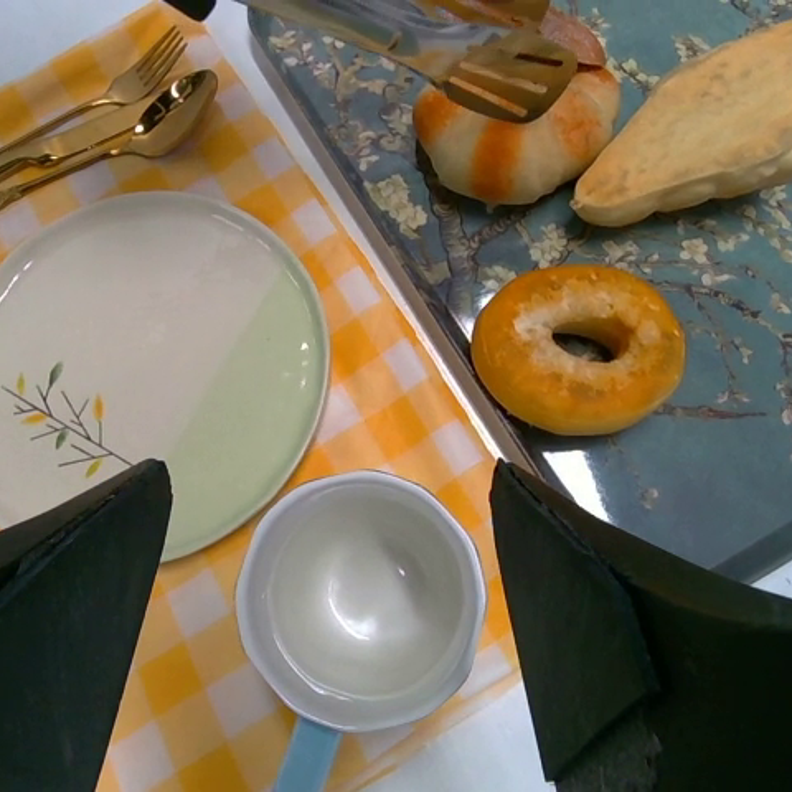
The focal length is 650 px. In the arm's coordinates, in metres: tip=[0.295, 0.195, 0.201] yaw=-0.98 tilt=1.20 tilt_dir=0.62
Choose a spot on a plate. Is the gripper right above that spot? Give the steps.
Plate: at (149, 329)
Where the gripper would land: (354, 524)
Offset right in the image ≈ -0.120 m
Offset up in the image ≈ 0.117 m
Image right, in the arm's axes = (cos(yaw), sin(yaw)) = (cos(-0.98), sin(-0.98)) = (0.557, -0.830)
Image up, in the arm's axes = (-sin(yaw), cos(yaw)) = (0.830, 0.557)
Move = offset right × image right + offset up × image up = -0.120 × (0.557, -0.830) + 0.117 × (0.830, 0.557) = (0.030, 0.165) m
Goal = tip + move = (0.295, 0.195) + (0.030, 0.165) = (0.325, 0.360) m
Distance to move = √(0.030² + 0.165²) = 0.168 m
Lined up (within 0.02 m)? 0.168 ≥ 0.02, so no
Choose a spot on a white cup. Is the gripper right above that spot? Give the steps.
White cup: at (362, 584)
Where the gripper would land: (354, 524)
Offset right in the image ≈ 0.001 m
Offset up in the image ≈ -0.019 m
Image right, in the arm's axes = (cos(yaw), sin(yaw)) = (cos(-0.98), sin(-0.98)) = (0.557, -0.830)
Image up, in the arm's axes = (-sin(yaw), cos(yaw)) = (0.830, 0.557)
Move = offset right × image right + offset up × image up = 0.001 × (0.557, -0.830) + (-0.019) × (0.830, 0.557) = (-0.015, -0.011) m
Goal = tip + move = (0.295, 0.195) + (-0.015, -0.011) = (0.280, 0.184) m
Distance to move = √((-0.015)² + (-0.011)²) = 0.019 m
Lined up (within 0.02 m)? 0.019 < 0.02, so yes
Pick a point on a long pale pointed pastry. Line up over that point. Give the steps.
Long pale pointed pastry: at (728, 124)
Where the gripper would land: (354, 524)
Offset right in the image ≈ 0.175 m
Offset up in the image ≈ 0.196 m
Image right, in the arm's axes = (cos(yaw), sin(yaw)) = (cos(-0.98), sin(-0.98)) = (0.557, -0.830)
Image up, in the arm's axes = (-sin(yaw), cos(yaw)) = (0.830, 0.557)
Move = offset right × image right + offset up × image up = 0.175 × (0.557, -0.830) + 0.196 × (0.830, 0.557) = (0.260, -0.036) m
Goal = tip + move = (0.295, 0.195) + (0.260, -0.036) = (0.555, 0.159) m
Distance to move = √(0.260² + (-0.036)²) = 0.262 m
Lined up before the move (within 0.02 m)? 0.262 ≥ 0.02, so no
